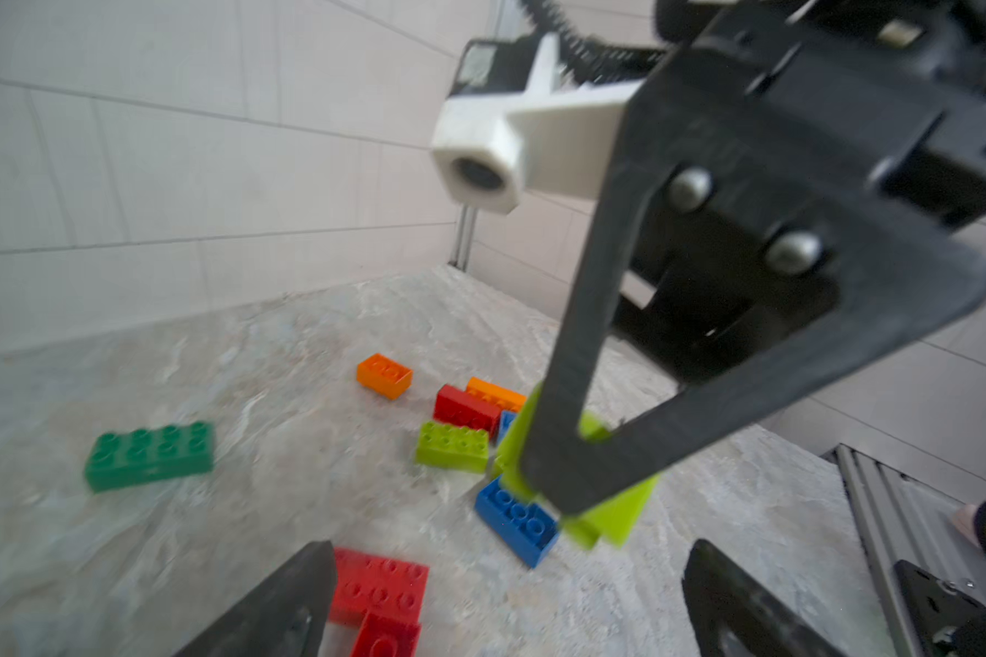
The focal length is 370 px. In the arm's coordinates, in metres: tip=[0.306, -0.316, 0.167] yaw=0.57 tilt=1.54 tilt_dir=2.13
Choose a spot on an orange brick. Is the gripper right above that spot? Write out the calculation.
Orange brick: at (379, 373)
Going straight down, the gripper lands at: (510, 551)
Error right in the picture ≈ -0.102 m
Error up in the picture ≈ 0.252 m
Picture right, in the arm's axes = (cos(yaw), sin(yaw)) = (cos(0.57), sin(0.57)) = (0.842, 0.540)
Picture up, in the arm's axes = (-sin(yaw), cos(yaw)) = (-0.540, 0.842)
Move = error right * picture right + error up * picture up = -0.102 * (0.842, 0.540) + 0.252 * (-0.540, 0.842) = (-0.222, 0.157) m
Goal = tip + move = (0.306, -0.316) + (-0.222, 0.157) = (0.084, -0.159) m
Length of the move = sqrt((-0.222)^2 + 0.157^2) = 0.272 m
Lined up (within 0.02 m)? 0.272 >= 0.02, so no
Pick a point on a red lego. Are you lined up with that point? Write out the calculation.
Red lego: at (463, 410)
Going straight down, the gripper lands at: (510, 551)
Error right in the picture ≈ -0.013 m
Error up in the picture ≈ 0.219 m
Picture right, in the arm's axes = (cos(yaw), sin(yaw)) = (cos(0.57), sin(0.57)) = (0.842, 0.540)
Picture up, in the arm's axes = (-sin(yaw), cos(yaw)) = (-0.540, 0.842)
Move = error right * picture right + error up * picture up = -0.013 * (0.842, 0.540) + 0.219 * (-0.540, 0.842) = (-0.129, 0.177) m
Goal = tip + move = (0.306, -0.316) + (-0.129, 0.177) = (0.177, -0.139) m
Length of the move = sqrt((-0.129)^2 + 0.177^2) = 0.219 m
Lined up (within 0.02 m)? 0.219 >= 0.02, so no
